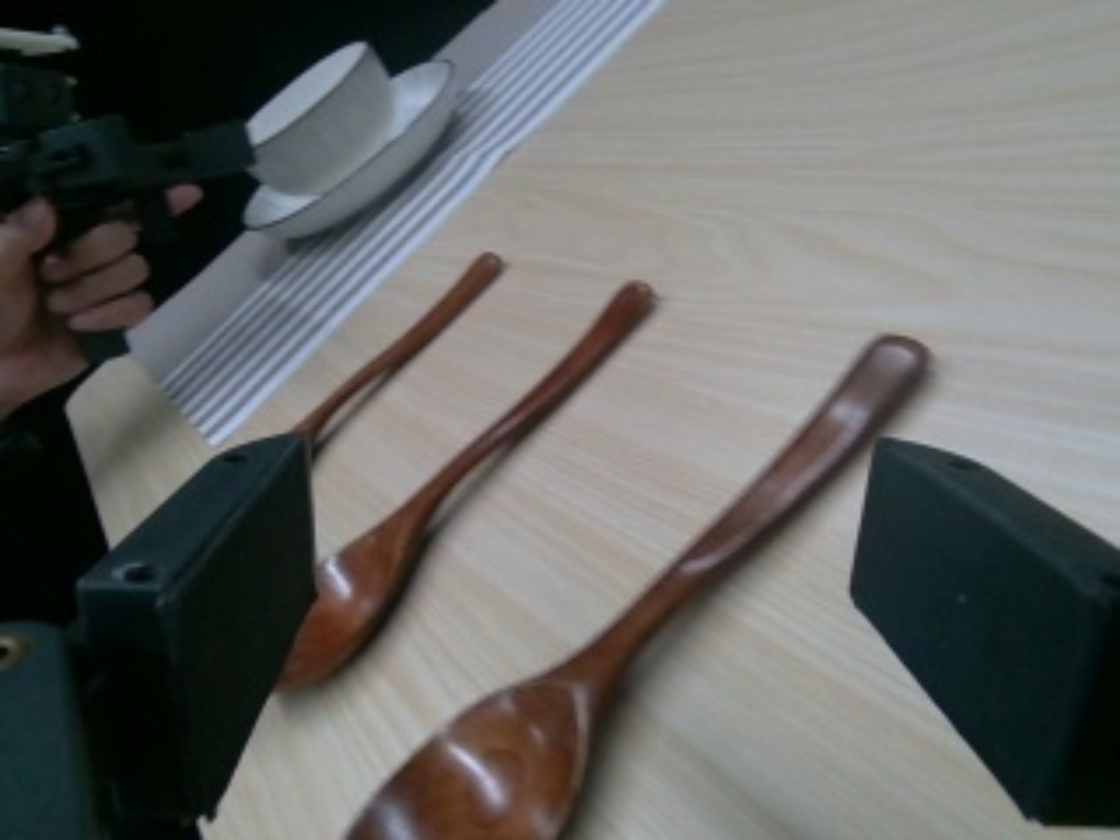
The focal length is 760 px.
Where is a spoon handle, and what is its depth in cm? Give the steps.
Pixel: (883, 376)
Endpoints: (590, 680), (916, 343)
Size in the image = √((916 - 590)² + (680 - 343)²) = 469 px
Physical size ≈ 11.2 cm
Distance = focal length × physical size / size in the image = 760 × 11.2 / 469 = 18.1 cm
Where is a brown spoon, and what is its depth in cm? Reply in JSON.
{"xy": [488, 782], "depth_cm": 16.2}
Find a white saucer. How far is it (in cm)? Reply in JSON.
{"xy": [285, 215], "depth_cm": 50.6}
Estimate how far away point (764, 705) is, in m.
0.152
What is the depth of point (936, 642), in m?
0.084
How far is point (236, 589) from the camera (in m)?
0.076
